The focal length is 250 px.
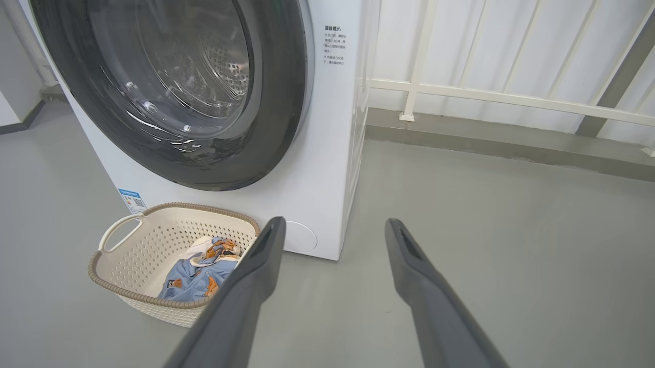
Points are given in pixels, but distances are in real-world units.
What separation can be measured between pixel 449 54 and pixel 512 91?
1.023 feet

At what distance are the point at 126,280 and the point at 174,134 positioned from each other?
314 mm

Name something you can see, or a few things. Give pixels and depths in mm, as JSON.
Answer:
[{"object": "white railing", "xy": [486, 96], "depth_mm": 1055}, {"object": "basket", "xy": [133, 246], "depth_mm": 518}]

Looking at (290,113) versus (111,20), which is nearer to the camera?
(290,113)

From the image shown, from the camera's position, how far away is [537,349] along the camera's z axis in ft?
1.519

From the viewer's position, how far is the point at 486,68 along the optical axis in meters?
1.025

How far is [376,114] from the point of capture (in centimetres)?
118.4

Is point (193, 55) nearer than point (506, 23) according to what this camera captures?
Yes

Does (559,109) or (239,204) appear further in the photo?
(559,109)

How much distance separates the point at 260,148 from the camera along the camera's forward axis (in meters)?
0.397

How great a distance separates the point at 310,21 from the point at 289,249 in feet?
1.501

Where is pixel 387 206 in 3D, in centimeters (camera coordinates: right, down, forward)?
(18.5, 7.0, 78.6)

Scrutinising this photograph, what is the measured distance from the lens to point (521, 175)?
0.957 metres

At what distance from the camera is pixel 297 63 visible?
0.313 meters

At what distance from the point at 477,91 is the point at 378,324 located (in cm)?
100.8

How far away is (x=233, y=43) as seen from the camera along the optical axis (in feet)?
1.339

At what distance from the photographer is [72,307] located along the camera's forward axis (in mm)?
500

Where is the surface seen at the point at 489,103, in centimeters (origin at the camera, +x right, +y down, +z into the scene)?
(75.6, -37.4, 117.5)
